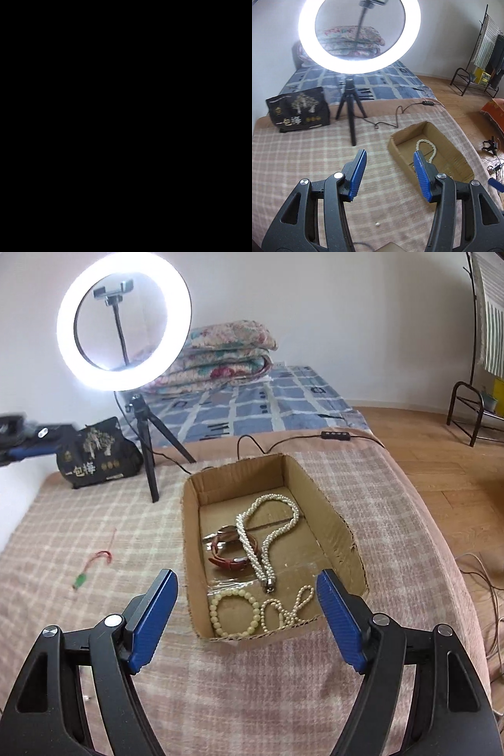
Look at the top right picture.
Along the optical axis, the spot at (392, 61) is offset behind the spot at (341, 46) by four centimetres.
Along the optical axis, the box seen at (449, 143) is offset behind the spot at (327, 54) by thirteen centimetres.
Along the optical axis, the spot at (407, 198) is offset behind the spot at (384, 31) by seven centimetres.
Along the optical axis, the spot at (381, 209) is offset behind the spot at (314, 48) by six centimetres.
